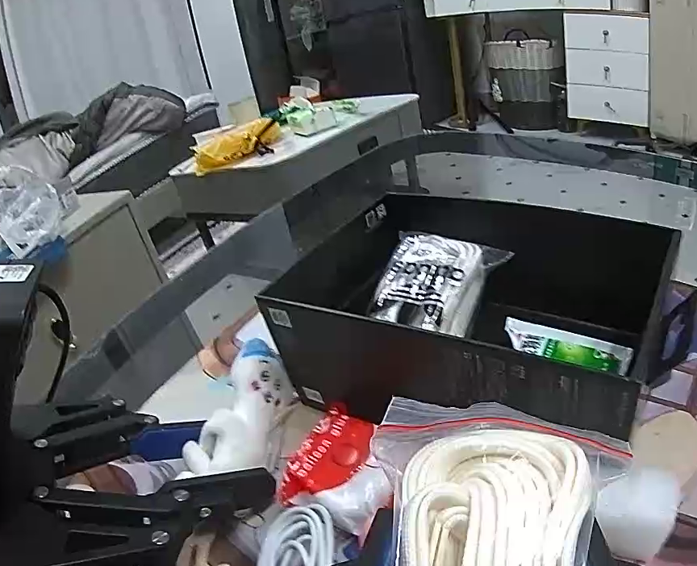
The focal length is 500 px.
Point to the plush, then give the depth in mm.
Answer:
[243,408], 236 mm

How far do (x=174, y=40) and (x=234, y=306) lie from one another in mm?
3604

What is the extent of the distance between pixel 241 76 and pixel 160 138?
153.6 centimetres

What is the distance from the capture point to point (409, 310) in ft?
0.85

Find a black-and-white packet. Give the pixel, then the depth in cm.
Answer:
(433,282), 26.4 cm

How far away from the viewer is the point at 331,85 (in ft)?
8.75

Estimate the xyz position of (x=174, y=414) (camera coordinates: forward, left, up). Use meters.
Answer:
(0.302, 0.116, -0.077)

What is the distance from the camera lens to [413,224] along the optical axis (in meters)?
0.30

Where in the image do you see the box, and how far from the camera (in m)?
(461, 375), 0.179 m

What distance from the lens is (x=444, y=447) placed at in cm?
12.2

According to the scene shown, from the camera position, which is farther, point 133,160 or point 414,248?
point 133,160

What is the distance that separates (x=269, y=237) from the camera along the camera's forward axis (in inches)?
21.78

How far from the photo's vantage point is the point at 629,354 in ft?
0.74

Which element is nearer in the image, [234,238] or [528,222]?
[528,222]

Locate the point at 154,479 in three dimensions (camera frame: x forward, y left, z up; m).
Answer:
(0.258, 0.119, -0.104)

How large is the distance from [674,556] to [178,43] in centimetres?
398.6

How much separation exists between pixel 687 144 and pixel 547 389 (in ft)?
6.38

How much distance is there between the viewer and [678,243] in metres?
0.19

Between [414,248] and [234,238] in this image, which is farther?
[234,238]

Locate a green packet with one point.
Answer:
[570,351]

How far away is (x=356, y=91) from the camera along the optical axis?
2.53 metres
